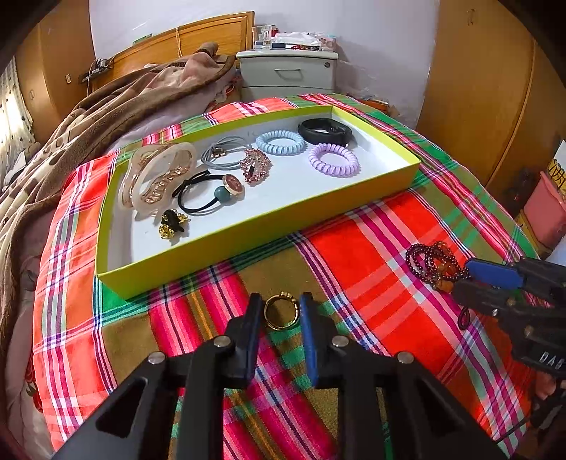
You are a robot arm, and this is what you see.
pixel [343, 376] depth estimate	6.0 centimetres.
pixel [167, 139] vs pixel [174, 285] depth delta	12.3 centimetres.
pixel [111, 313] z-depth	11.4 centimetres.
